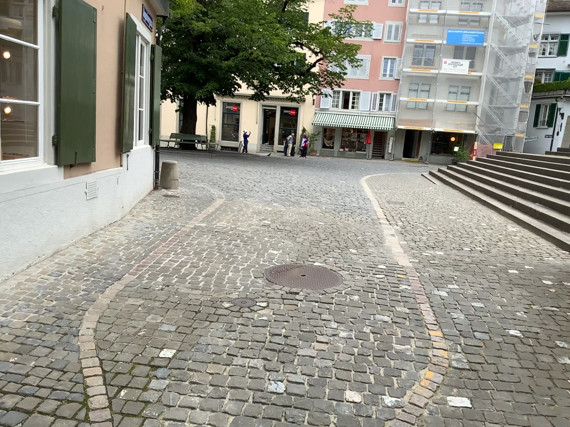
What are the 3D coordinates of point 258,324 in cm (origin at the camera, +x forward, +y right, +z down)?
(322, -15, 75)

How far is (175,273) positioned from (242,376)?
5.66 feet

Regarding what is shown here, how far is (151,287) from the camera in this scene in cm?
374

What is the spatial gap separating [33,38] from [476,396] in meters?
4.13

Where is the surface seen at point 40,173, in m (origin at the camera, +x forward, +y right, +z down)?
(3.84, -1.95, -0.33)

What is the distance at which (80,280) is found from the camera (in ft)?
12.1

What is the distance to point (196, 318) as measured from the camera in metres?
3.25

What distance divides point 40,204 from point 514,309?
396 centimetres

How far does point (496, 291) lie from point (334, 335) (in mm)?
1974

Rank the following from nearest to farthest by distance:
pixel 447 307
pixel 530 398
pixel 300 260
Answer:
pixel 530 398, pixel 447 307, pixel 300 260

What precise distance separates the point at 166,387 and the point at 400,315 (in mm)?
1881

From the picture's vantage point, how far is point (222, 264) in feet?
14.6

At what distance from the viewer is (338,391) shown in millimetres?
2480

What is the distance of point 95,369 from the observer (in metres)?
2.52

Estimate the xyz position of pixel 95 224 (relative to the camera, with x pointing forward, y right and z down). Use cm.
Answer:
(484, -189, 11)

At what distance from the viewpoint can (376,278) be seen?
4.43 meters

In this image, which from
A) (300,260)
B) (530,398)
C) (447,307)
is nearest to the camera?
(530,398)

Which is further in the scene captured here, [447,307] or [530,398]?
[447,307]

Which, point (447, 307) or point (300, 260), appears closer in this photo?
point (447, 307)

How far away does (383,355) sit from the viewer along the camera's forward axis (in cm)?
292

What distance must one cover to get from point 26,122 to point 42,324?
186cm

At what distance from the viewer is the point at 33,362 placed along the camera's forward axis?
252 centimetres
